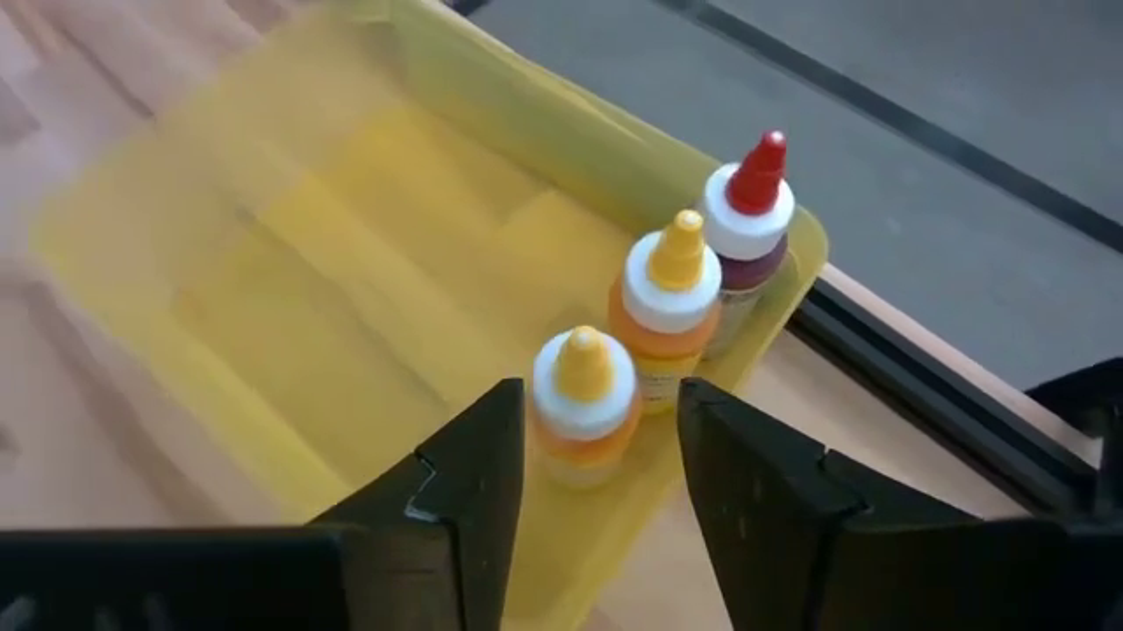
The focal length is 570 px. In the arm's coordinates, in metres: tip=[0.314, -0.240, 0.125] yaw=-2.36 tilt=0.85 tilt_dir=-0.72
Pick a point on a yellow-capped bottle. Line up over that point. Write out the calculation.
Yellow-capped bottle: pixel (585, 402)
Going straight down, the gripper lands at: (612, 515)
Gap right in the picture ≈ -0.006 m
Gap up in the picture ≈ 0.012 m
Picture right, in the arm's axes = (cos(yaw), sin(yaw)) = (cos(-2.36), sin(-2.36)) = (-0.710, -0.704)
Picture up, in the arm's axes = (-sin(yaw), cos(yaw)) = (0.704, -0.710)
Move = gap right · picture right + gap up · picture up = -0.006 · (-0.710, -0.704) + 0.012 · (0.704, -0.710) = (0.013, -0.004) m
Goal = tip + move = (0.314, -0.240) + (0.013, -0.004) = (0.327, -0.244) m
Length of the move = √(0.013² + (-0.004)²) = 0.014 m
Lined up before moving (within 0.02 m)? 0.014 < 0.02, so yes
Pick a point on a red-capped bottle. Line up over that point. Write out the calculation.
Red-capped bottle: pixel (755, 219)
Going straight down, the gripper lands at: (612, 515)
Gap right in the picture ≈ 0.045 m
Gap up in the picture ≈ 0.068 m
Picture right, in the arm's axes = (cos(yaw), sin(yaw)) = (cos(-2.36), sin(-2.36)) = (-0.710, -0.704)
Picture up, in the arm's axes = (-sin(yaw), cos(yaw)) = (0.704, -0.710)
Move = gap right · picture right + gap up · picture up = 0.045 · (-0.710, -0.704) + 0.068 · (0.704, -0.710) = (0.016, -0.080) m
Goal = tip + move = (0.314, -0.240) + (0.016, -0.080) = (0.330, -0.320) m
Length of the move = √(0.016² + (-0.080)²) = 0.082 m
Lined up before moving (within 0.02 m)? 0.082 ≥ 0.02, so no
